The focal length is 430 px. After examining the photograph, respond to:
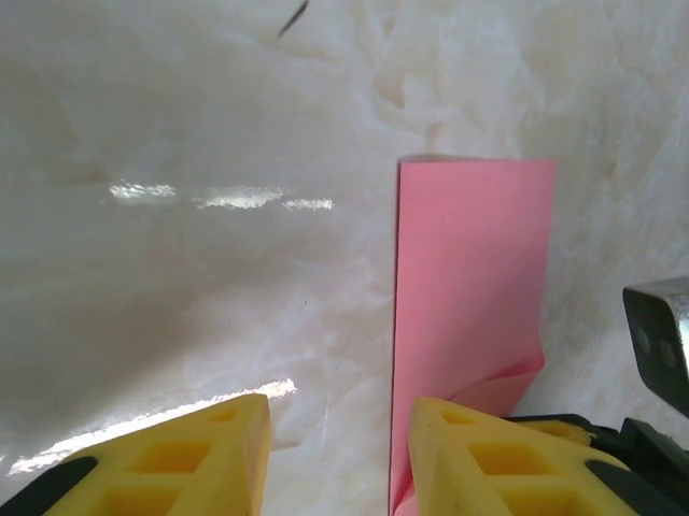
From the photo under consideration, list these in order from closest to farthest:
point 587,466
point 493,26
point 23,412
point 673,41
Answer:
point 587,466, point 23,412, point 493,26, point 673,41

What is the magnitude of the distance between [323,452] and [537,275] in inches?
4.98

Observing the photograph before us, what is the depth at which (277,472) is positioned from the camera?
131mm

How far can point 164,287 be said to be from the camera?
3.93 inches

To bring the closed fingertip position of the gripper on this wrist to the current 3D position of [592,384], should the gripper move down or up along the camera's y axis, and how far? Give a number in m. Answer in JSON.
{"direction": "down", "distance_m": 0.042}

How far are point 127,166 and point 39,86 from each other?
2.0cm

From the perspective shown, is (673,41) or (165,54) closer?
(165,54)

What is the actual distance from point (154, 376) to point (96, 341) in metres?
0.017

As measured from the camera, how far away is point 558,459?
0.210 feet

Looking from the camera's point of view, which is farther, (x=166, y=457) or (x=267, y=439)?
(x=267, y=439)

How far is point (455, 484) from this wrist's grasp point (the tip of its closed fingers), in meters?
0.037

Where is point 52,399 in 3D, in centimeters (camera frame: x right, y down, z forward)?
(-6.2, 3.0, 9.1)

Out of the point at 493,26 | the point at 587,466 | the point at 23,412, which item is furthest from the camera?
the point at 493,26

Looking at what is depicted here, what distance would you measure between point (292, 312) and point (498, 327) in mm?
107

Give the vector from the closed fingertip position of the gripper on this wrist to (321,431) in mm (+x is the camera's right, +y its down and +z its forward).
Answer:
(-6, 21, 45)

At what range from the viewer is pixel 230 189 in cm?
10.4

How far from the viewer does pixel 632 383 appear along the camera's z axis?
0.990 ft

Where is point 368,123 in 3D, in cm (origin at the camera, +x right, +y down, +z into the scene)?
(0.9, -4.1, 12.4)

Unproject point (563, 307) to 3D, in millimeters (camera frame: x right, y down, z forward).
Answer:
(117, 24, 218)

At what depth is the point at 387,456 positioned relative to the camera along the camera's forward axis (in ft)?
0.526

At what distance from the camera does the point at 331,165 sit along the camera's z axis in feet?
0.392

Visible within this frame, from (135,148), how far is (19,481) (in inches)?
3.00

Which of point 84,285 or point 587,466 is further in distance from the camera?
point 84,285

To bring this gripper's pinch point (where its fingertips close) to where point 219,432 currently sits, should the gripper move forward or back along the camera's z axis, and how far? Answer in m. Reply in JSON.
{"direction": "back", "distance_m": 0.021}

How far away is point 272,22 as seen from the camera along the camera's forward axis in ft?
0.334

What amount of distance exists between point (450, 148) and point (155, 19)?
9.8 cm

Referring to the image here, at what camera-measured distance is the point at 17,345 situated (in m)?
0.085
